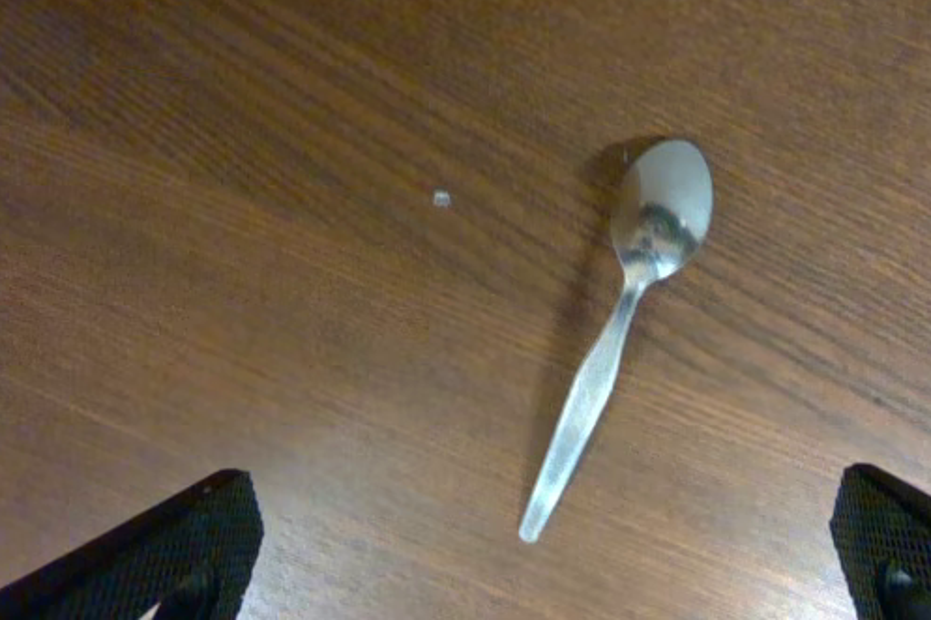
Gripper needs to face the spoon. What's the shift across and up/down?
(1) left by 3cm, up by 2cm (2) right by 3cm, up by 2cm
(2)
How far forward must the end effector still travel before its fingertips come level with the spoon?
(1) 5cm (2) 9cm
(2)
